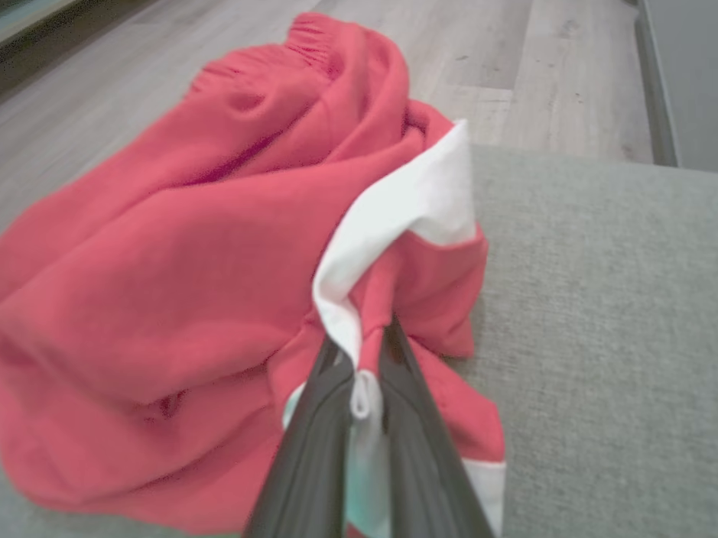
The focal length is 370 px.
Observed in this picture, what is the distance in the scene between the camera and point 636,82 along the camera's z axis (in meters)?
0.854

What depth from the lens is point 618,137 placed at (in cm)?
74.5

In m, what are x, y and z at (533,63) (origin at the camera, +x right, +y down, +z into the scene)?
(0.440, -0.520, 0.949)

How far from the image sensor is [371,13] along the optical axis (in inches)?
49.05

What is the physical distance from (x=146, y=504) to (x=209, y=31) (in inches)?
61.19

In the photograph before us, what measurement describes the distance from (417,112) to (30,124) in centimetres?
138.9

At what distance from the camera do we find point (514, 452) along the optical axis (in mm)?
102

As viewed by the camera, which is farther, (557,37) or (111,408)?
(557,37)

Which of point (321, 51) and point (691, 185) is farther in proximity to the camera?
point (691, 185)

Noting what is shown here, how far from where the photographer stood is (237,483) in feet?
0.344

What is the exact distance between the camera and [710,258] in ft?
0.445

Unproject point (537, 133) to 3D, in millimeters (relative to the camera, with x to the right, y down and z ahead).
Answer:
(371, -283, 780)

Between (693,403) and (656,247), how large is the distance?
0.065m

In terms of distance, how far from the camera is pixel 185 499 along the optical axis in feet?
0.345

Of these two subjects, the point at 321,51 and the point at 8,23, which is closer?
the point at 321,51

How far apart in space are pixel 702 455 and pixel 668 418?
0.011 m

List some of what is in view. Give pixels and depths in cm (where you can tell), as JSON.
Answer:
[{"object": "garment", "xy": [180, 285]}, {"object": "grey cushion", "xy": [640, 339], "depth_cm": 11.7}]

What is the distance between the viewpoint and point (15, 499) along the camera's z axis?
0.120 m
